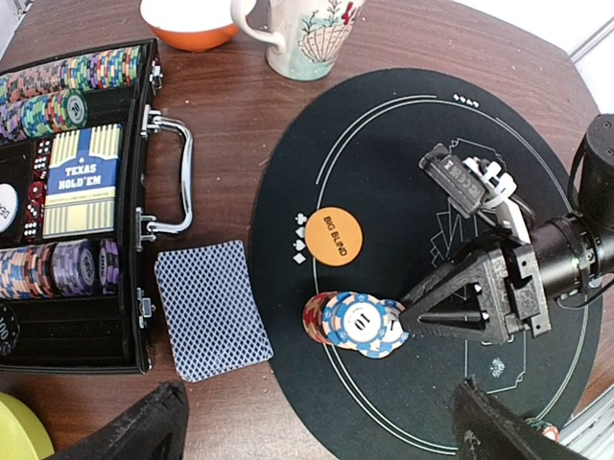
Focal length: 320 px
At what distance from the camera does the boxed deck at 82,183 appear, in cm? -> Depth: 20.3 cm.
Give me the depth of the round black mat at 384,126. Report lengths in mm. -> Its depth is about 311 mm.
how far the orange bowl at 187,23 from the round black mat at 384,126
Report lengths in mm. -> Just about 219 mm.
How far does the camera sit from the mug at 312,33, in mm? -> The mug at 312,33 sits about 239 mm away.
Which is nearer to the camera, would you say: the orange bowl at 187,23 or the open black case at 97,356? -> The open black case is nearer the lens.
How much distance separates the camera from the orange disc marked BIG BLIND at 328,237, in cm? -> The orange disc marked BIG BLIND at 328,237 sits about 26.0 cm away.
